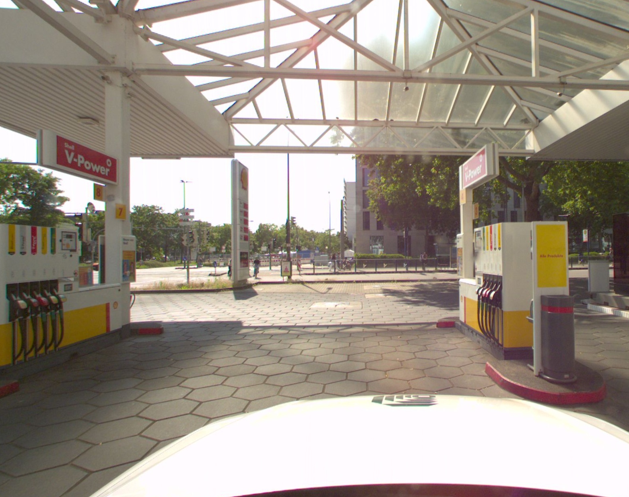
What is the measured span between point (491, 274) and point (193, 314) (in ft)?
25.7

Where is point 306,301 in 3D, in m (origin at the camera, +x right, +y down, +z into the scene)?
(-0.12, 1.76, 13.54)

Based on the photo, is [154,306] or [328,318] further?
[154,306]

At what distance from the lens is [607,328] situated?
653cm

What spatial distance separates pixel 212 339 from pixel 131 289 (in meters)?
1.99

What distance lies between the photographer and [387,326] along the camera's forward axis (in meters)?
8.22

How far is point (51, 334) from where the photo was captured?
6257 mm

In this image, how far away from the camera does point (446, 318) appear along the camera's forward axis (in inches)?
315

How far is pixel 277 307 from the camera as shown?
11986mm

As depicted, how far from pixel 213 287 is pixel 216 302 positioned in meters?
4.56

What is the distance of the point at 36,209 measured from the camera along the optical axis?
63016mm

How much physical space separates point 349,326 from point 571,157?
10890mm

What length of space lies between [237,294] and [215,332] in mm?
7702

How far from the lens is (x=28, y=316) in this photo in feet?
19.3

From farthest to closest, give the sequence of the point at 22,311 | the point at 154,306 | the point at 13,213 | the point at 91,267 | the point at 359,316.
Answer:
the point at 13,213
the point at 154,306
the point at 359,316
the point at 91,267
the point at 22,311

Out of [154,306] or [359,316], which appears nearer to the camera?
[359,316]

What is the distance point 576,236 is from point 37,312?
72.2 metres

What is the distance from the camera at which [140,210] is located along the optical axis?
87842 mm

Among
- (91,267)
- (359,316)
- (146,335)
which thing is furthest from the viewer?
(359,316)

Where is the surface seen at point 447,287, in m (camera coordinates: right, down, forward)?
(6.15, 1.75, 16.97)

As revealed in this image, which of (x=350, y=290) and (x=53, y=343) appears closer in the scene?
(x=53, y=343)

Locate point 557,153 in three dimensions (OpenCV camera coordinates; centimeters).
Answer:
(851, -330, 1215)

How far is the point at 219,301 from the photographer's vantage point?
46.1 feet
